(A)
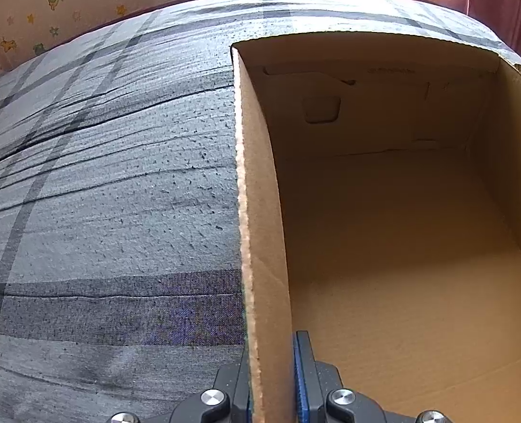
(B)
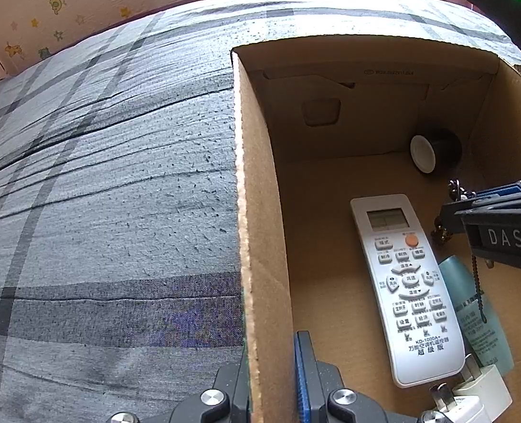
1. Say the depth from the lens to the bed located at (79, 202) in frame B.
Its depth is about 28.0 cm.
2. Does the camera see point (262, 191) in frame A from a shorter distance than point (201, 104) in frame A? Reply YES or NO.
YES
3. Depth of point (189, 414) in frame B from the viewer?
6.3 cm or so.
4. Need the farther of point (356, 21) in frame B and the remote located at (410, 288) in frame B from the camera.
Point (356, 21) in frame B is more distant.
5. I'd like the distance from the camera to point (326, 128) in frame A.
Roughly 23.2 cm.
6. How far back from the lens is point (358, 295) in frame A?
It's about 17.8 cm away.
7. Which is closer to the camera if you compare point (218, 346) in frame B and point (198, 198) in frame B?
Point (218, 346) in frame B is closest.
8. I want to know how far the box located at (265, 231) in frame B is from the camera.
The camera is 10.7 cm from the box located at (265, 231) in frame B.
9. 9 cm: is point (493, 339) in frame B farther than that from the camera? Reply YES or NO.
YES
